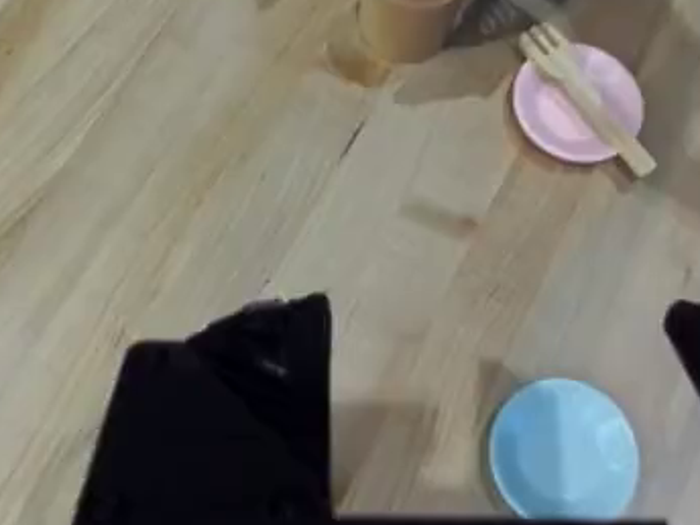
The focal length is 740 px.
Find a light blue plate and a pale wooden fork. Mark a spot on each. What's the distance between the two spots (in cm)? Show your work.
Light blue plate: pixel (564, 448), depth ≈ 39.6 cm
Pale wooden fork: pixel (546, 45), depth ≈ 45.1 cm
Difference in the image plane ≈ 23.2 cm
Depth difference = 45.1 - 39.6 = 5.5 cm
Total distance = √(difference in the image plane² + depth difference²) = √(23.2² + 5.5²) = 23.8 cm
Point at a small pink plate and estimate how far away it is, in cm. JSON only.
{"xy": [554, 127], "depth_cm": 44.8}
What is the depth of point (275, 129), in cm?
44.3
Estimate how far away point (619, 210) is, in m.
0.441
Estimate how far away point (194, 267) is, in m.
0.416
